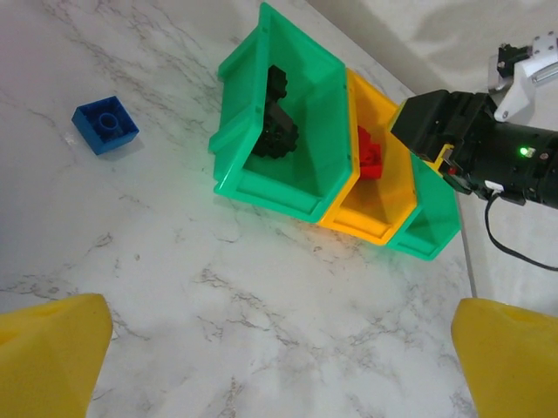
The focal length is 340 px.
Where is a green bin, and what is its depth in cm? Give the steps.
Location: (309, 169)
Edges: (274, 209), (296, 28)
Apparent span = sqrt((296 - 274)**2 + (209 - 28)**2) = 182 px
Actual span ~ 18.4 cm
Distance = focal length * actual span / apparent span = 340 * 18.4 / 182 = 34.4 cm
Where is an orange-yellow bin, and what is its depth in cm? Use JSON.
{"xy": [361, 217], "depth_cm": 38.1}
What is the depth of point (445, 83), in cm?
72.5
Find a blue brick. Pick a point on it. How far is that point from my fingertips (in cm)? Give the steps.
Where the fingertips would meet: pixel (281, 313), depth ~ 9.5 cm
Blue brick: pixel (103, 122), depth ~ 25.1 cm
Ahead = object depth - fingertip depth = 25.1 - 9.5 = 15.6 cm
Right of the fingertips ~ -13.0 cm
Down from the fingertips ~ -9.3 cm
Distance = sqrt(ahead**2 + right**2 + down**2) = sqrt(15.6**2 + (-13.0)**2 + (-9.3)**2) = 22.3 cm
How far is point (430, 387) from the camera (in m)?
0.463
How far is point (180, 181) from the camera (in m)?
0.299
